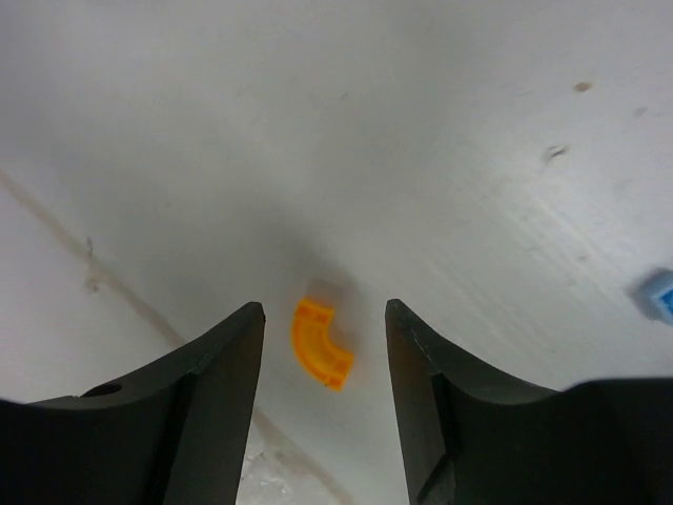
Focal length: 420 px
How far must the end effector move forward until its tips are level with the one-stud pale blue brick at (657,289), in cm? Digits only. 1.2
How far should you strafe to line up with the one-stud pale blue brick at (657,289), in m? right 0.132
